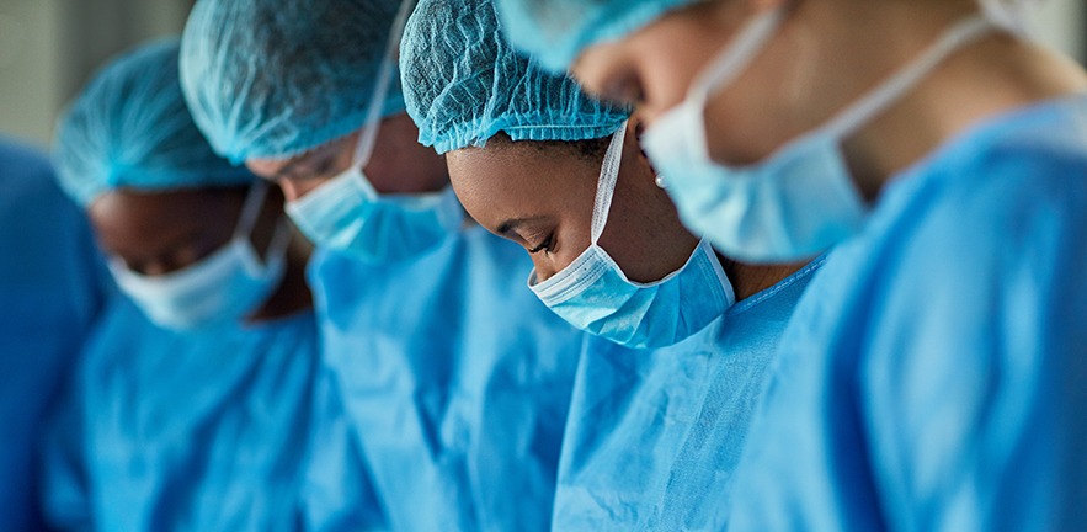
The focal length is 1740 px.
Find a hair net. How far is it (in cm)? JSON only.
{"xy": [136, 133], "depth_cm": 198.3}
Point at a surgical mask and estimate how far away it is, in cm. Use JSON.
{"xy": [784, 180], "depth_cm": 108.3}
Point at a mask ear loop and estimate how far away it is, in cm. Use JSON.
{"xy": [910, 75], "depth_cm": 105.8}
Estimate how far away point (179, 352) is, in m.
2.138
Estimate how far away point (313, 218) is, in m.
1.717
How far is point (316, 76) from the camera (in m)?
1.657
